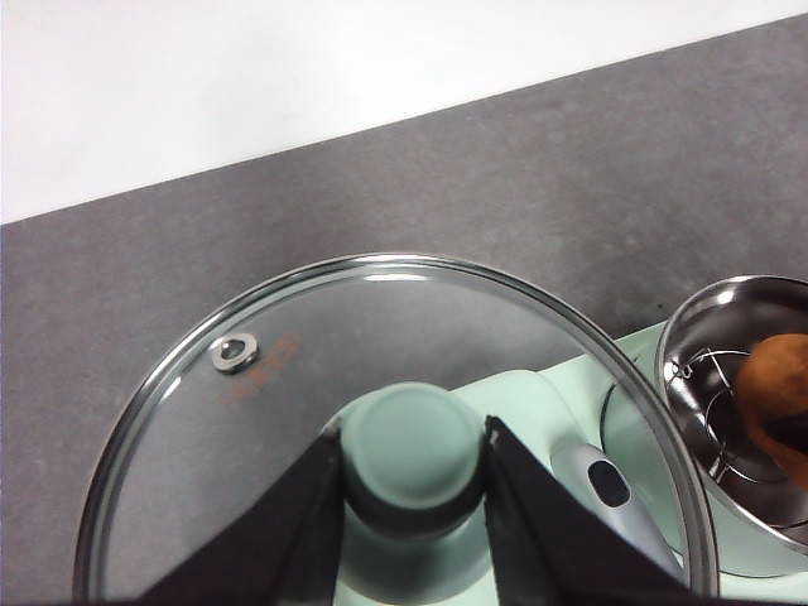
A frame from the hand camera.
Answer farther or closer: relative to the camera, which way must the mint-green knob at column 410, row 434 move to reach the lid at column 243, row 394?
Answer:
farther
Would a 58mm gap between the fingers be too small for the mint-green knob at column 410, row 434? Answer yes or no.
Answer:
no
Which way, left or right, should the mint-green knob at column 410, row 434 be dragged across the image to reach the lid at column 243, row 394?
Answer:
left
